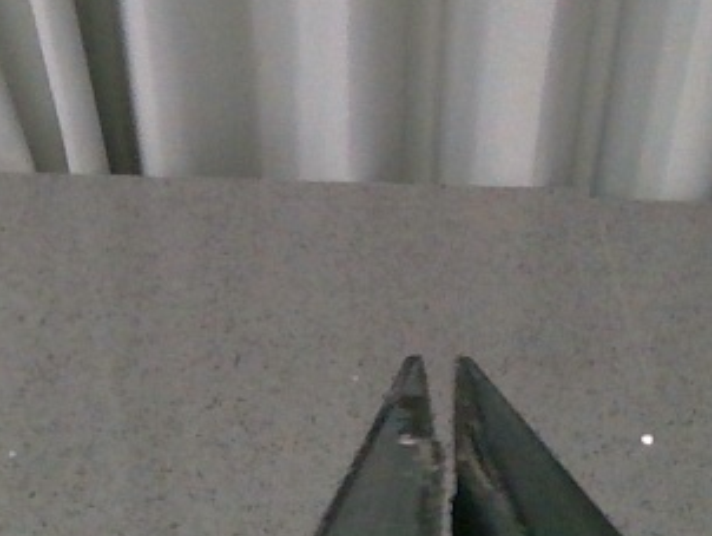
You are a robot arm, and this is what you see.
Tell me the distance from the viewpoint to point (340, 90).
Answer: 65.6 centimeters
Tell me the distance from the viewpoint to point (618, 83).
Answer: 68.2 centimeters
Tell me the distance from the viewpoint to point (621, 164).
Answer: 71.7 centimeters
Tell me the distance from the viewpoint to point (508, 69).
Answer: 64.7 centimeters
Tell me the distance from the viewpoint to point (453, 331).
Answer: 54.8 centimeters
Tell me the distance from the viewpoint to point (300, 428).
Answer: 48.6 centimeters
